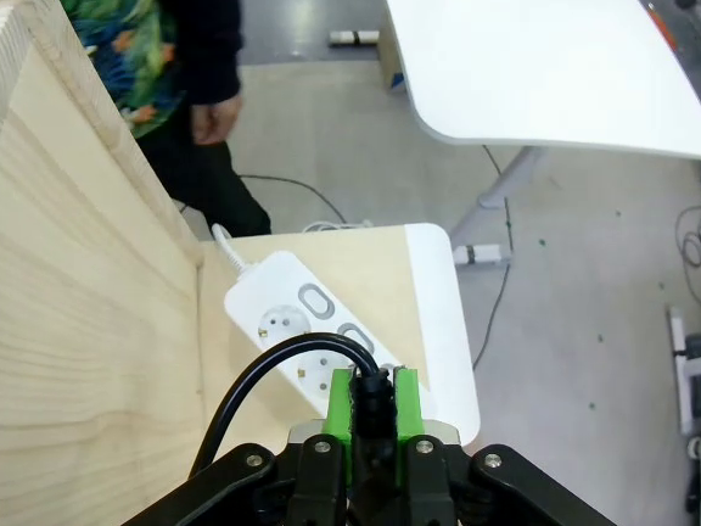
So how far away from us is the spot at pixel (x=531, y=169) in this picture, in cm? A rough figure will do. 81
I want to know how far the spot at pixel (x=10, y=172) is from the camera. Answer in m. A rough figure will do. 0.10
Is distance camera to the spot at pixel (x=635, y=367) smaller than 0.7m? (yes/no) No
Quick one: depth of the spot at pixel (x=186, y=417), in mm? 280
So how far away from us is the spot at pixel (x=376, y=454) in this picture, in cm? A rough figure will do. 13
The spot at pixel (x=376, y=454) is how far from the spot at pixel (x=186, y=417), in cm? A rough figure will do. 20
